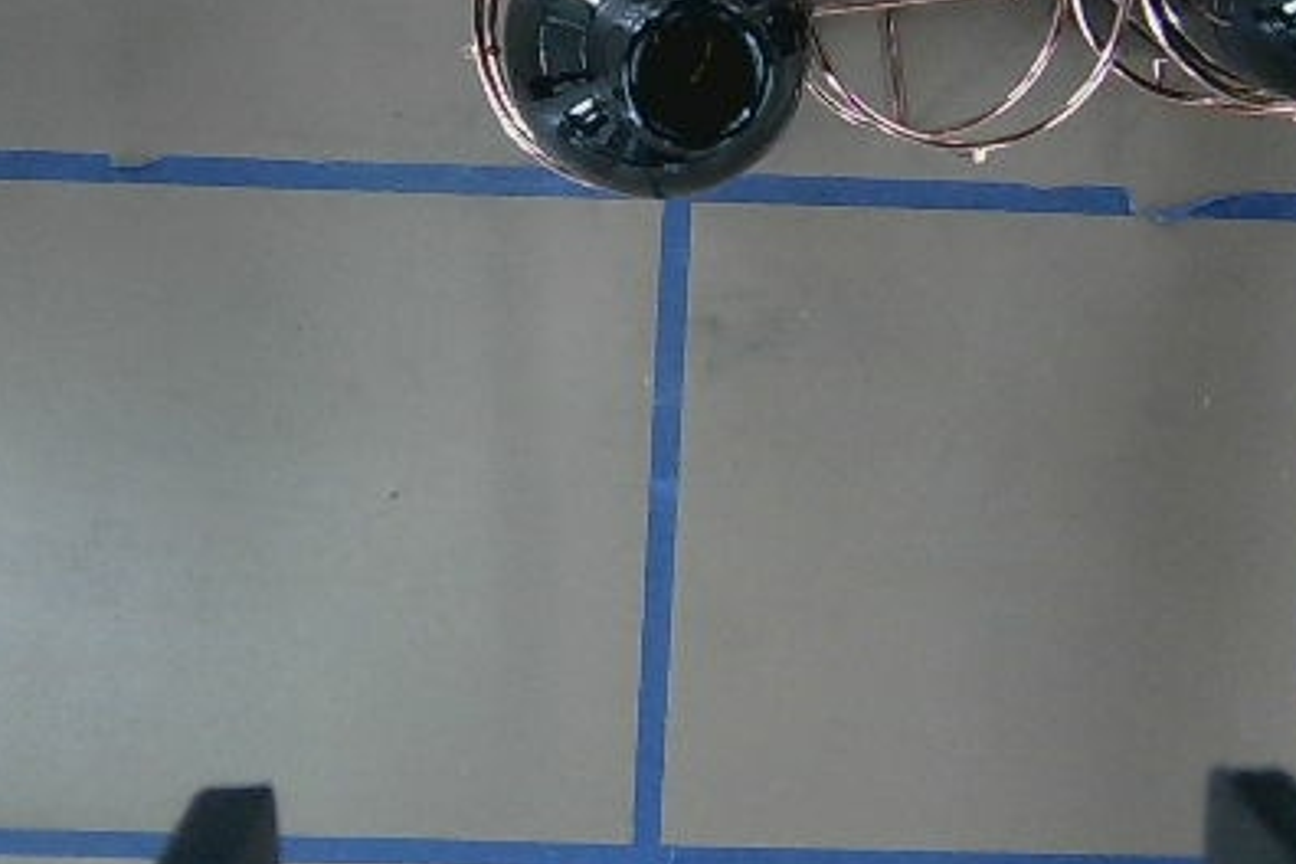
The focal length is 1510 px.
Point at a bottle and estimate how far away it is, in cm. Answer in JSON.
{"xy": [659, 8], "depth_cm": 24.9}
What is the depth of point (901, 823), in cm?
53.3
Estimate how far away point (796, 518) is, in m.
0.52
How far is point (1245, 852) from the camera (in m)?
0.14
